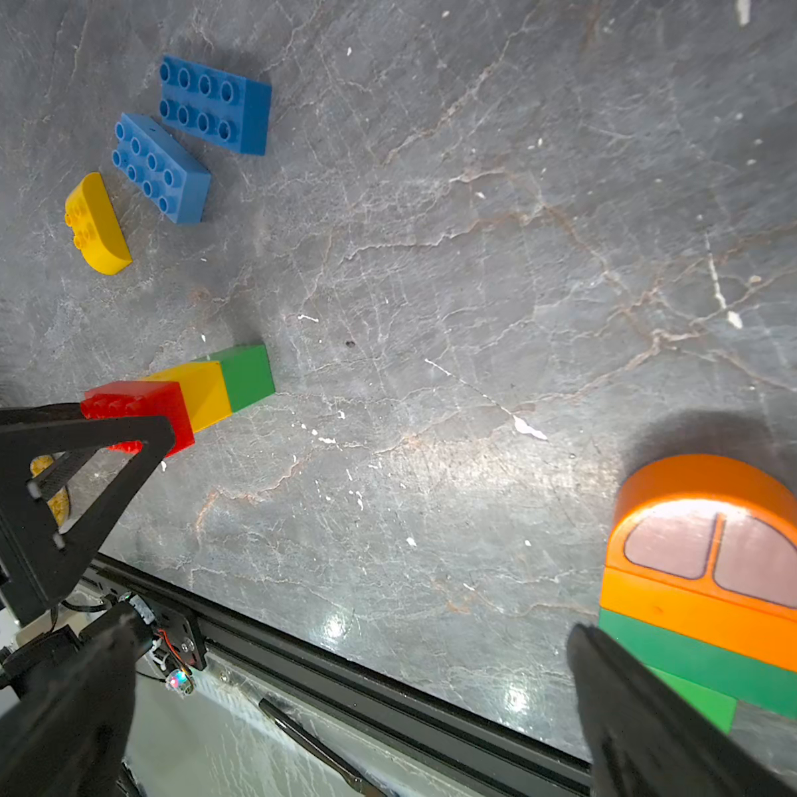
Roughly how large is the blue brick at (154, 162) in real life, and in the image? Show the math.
True span ≈ 7.0 cm
Edge pixels: (116, 125), (202, 208)
Span in the image = √((202 - 116)² + (208 - 125)²) = 120 px
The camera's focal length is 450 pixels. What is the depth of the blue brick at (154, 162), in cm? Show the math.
Distance from the camera = focal length · true span / span in the image = 450 · 7.0 / 120 = 26.2 cm
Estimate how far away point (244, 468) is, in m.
0.35
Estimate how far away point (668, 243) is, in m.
0.16
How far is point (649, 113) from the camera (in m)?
0.15
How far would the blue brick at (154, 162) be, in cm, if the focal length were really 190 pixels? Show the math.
Distance from the camera = focal length · true span / span in the image = 190 · 7.0 / 120 = 11.1 cm
